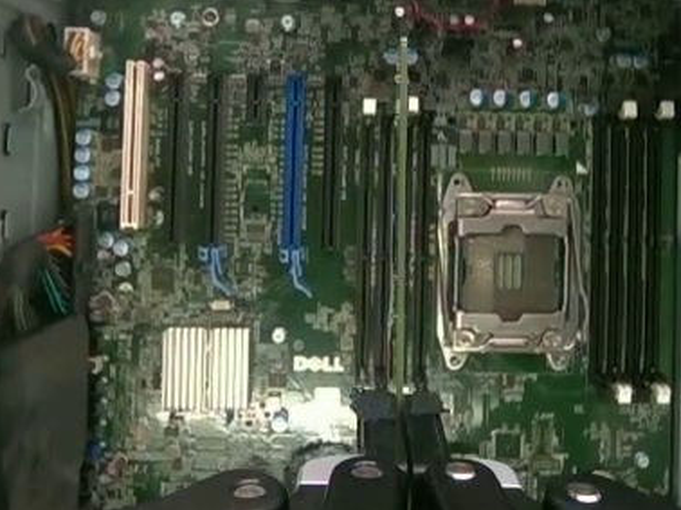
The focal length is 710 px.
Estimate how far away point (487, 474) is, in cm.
10.0
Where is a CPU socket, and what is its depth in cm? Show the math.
Location: (510, 282)
Opposite edges: (512, 193), (512, 352)
Apparent size = 352 − 193 = 159 px
Actual size ≈ 8.3 cm
Distance = focal length × actual size / apparent size = 710 × 8.3 / 159 = 37.1 cm
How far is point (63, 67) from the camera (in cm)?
32.7
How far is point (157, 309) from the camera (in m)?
0.370
